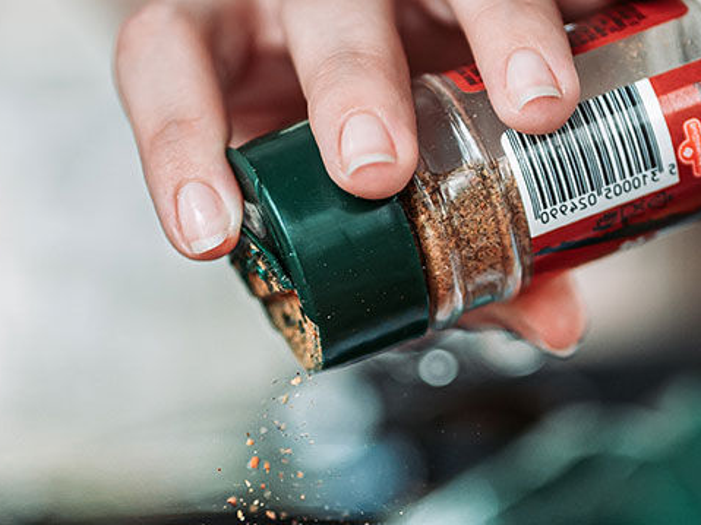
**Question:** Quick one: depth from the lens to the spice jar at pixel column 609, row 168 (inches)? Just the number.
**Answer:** 8.0

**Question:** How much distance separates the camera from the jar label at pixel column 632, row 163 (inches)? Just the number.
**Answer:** 8.0

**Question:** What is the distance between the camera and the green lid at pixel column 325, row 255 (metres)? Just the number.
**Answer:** 0.192

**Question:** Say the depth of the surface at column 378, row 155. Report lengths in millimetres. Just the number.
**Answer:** 192

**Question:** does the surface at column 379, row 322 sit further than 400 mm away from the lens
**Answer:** No

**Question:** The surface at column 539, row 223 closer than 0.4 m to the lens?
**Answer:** Yes

